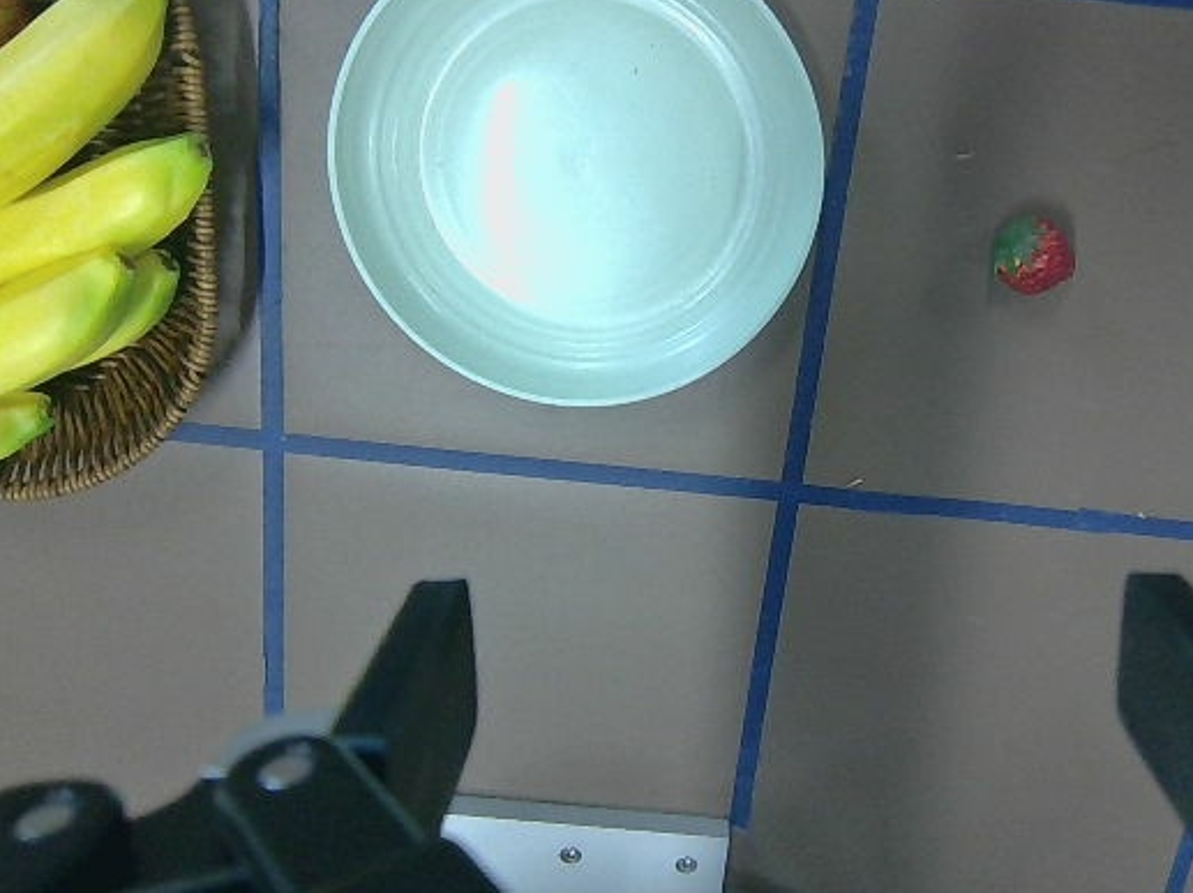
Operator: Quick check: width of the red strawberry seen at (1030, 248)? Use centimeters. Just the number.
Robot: 3.1
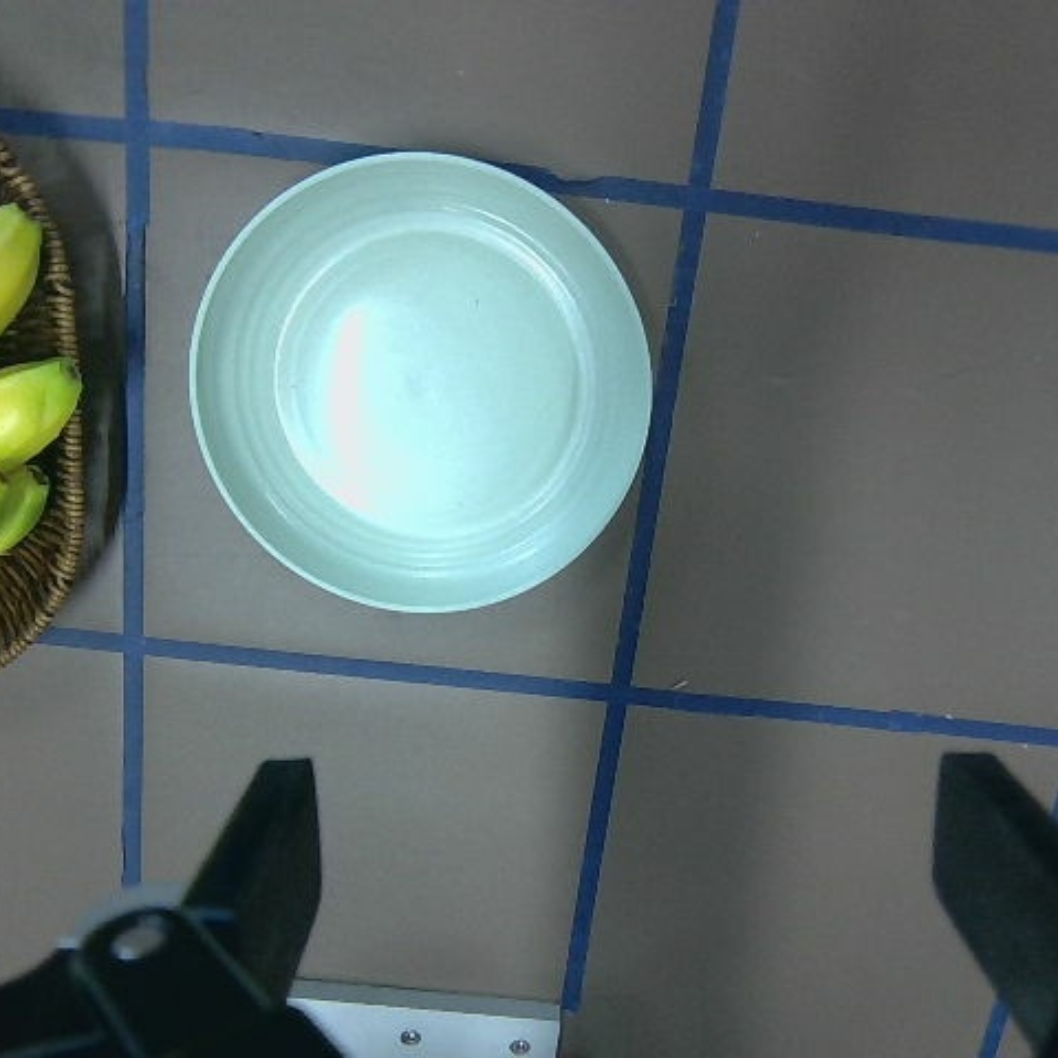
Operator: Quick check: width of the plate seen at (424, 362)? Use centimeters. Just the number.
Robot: 19.5
